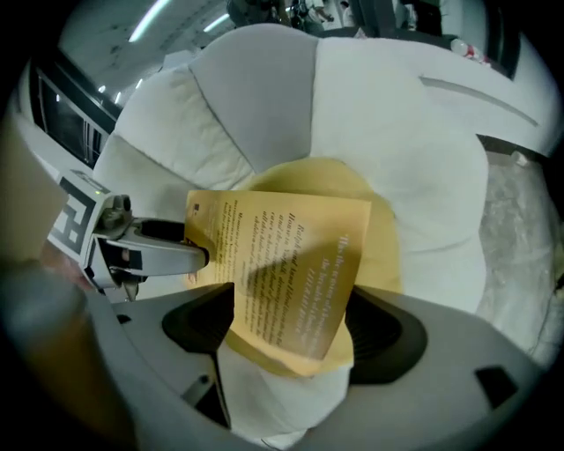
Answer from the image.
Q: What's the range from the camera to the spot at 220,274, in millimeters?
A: approximately 118 millimeters
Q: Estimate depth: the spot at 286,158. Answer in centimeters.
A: approximately 26 centimeters
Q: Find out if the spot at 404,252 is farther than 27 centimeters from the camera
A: no
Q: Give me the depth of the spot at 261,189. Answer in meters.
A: approximately 0.26 meters
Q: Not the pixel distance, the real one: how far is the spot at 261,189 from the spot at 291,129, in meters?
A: approximately 0.13 meters
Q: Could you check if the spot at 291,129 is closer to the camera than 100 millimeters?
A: no
